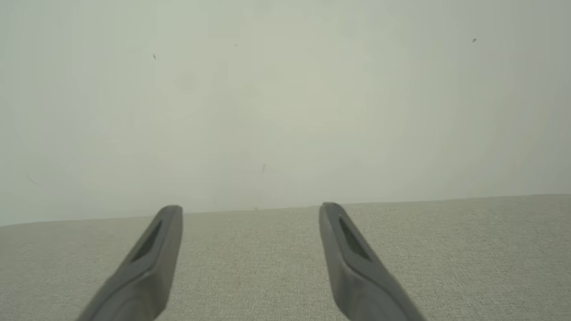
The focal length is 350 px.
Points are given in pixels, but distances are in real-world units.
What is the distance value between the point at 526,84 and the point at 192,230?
0.581m

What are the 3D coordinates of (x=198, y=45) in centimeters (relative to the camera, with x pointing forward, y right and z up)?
(62.3, -16.0, 20.9)

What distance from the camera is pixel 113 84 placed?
0.660 m

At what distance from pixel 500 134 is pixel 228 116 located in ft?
1.589

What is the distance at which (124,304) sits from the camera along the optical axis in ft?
0.222

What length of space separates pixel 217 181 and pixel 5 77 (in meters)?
0.505

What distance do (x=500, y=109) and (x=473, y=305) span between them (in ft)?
1.453

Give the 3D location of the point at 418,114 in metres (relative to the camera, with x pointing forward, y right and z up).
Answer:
(0.621, 0.230, 0.079)

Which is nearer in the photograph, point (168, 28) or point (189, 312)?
point (189, 312)

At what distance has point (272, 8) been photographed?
23.34 inches

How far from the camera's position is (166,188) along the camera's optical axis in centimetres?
71.8

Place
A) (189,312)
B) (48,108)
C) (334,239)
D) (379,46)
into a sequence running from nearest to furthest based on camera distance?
(334,239) < (189,312) < (379,46) < (48,108)

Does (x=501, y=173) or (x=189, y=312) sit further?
(x=501, y=173)

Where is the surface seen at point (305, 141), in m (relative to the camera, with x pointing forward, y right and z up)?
(0.656, 0.036, 0.034)

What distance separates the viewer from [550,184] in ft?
2.083

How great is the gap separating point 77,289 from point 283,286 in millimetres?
210

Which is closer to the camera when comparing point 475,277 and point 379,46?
point 475,277

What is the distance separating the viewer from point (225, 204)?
0.712 m

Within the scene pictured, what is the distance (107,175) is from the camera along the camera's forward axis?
72.4cm

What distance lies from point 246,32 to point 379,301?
0.599 meters

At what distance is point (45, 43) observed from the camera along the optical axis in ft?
2.128

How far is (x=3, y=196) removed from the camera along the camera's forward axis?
775 millimetres

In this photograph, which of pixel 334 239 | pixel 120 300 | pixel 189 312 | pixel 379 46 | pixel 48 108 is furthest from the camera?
pixel 48 108
